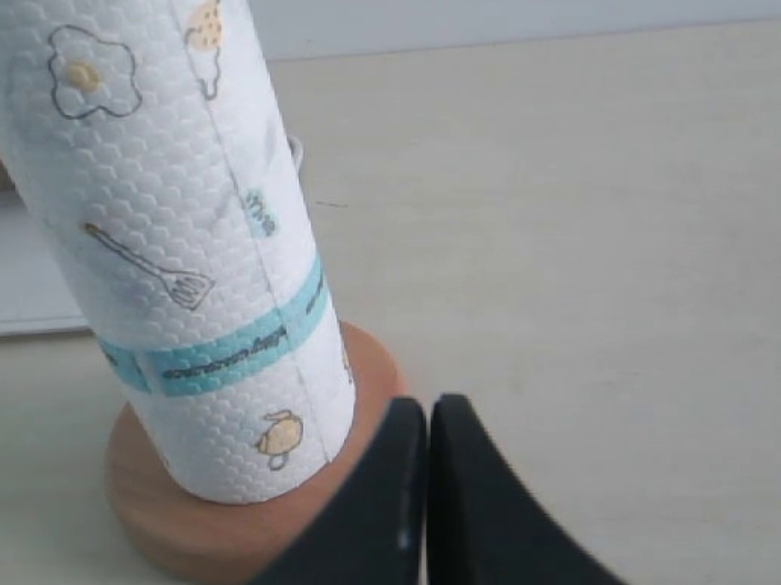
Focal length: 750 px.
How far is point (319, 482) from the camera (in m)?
0.277
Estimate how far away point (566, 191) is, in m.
0.461
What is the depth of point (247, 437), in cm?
24.6
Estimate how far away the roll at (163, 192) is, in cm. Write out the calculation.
Real span ≈ 6.7 cm
Edge pixels: (41, 230), (291, 153)
Span in pixels = √((291 - 41)² + (230 - 153)²) = 262 px
Depth = focal length × real span / span in pixels = 750 × 6.7 / 262 = 19.2 cm
